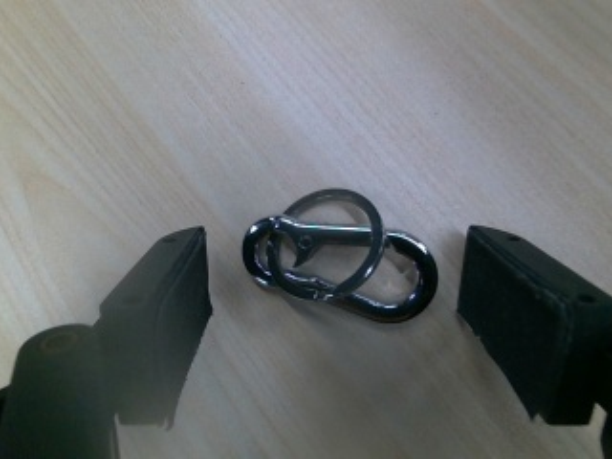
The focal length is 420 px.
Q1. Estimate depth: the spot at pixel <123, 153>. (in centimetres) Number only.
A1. 11.9

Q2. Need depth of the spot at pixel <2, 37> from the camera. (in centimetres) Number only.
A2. 12.5

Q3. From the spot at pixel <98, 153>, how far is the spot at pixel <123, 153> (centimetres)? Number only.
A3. 0.8

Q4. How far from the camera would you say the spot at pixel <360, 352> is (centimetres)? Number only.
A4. 10.9

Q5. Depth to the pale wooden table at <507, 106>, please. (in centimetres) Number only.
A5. 11.1

